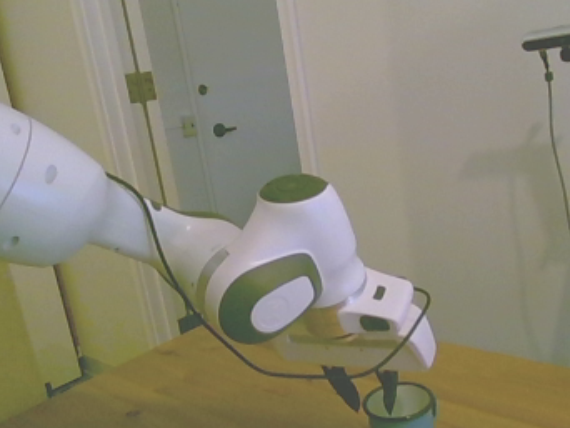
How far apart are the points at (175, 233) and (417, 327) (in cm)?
27.7
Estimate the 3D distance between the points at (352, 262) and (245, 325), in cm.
13.7
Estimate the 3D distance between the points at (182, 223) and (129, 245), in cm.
6.2
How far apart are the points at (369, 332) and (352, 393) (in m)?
0.150
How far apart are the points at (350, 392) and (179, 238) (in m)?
0.301
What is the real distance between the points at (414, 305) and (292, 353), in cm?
17.2
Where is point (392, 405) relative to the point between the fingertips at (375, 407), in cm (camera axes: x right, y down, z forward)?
2.0, -1.0, -2.8
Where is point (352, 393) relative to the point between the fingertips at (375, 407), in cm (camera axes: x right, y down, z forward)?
-3.0, -2.1, -1.6
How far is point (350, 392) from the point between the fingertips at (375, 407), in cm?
4.6
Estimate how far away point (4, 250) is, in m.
0.481
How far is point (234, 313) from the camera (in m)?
0.619
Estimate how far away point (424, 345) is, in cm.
72.9
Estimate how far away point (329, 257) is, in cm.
66.9
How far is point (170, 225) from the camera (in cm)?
68.2
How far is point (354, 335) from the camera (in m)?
0.757
